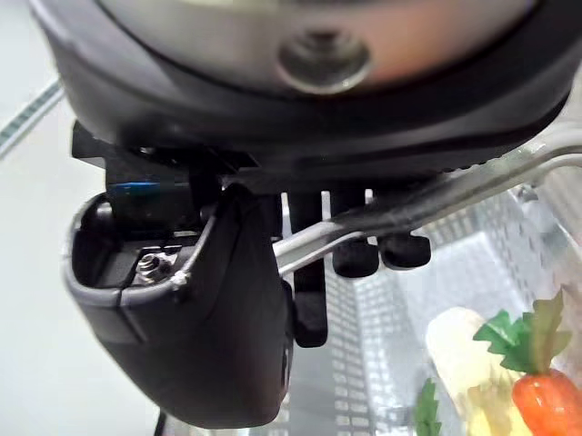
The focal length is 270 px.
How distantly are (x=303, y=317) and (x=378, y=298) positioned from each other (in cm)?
30.4

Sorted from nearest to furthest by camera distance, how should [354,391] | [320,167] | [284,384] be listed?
[320,167]
[284,384]
[354,391]

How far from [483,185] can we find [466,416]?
185 millimetres

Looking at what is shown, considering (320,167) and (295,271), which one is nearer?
(320,167)

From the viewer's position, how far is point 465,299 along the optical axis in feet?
1.060

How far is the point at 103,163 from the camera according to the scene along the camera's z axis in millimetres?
62

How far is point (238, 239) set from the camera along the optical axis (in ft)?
0.202

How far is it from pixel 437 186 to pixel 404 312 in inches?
12.02

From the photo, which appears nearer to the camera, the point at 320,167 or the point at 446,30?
the point at 446,30

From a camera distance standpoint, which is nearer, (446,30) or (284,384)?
(446,30)

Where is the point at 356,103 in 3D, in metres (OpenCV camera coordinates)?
(0.010, -0.021, 0.048)

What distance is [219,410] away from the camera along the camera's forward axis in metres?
0.069

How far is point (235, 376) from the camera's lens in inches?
2.54

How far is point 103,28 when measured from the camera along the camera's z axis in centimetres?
3.9

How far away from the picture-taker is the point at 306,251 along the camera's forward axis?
114 millimetres

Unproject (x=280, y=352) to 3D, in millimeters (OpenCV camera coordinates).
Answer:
(-5, 40, 84)

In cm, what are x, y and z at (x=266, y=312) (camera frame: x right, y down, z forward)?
(-0.8, 2.4, 7.3)

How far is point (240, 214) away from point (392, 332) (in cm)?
35.6

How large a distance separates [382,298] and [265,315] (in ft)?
1.164

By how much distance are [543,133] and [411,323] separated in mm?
303

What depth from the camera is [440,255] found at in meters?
0.369

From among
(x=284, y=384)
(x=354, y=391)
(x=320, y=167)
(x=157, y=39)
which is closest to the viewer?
(x=157, y=39)

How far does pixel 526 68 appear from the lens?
4.4cm
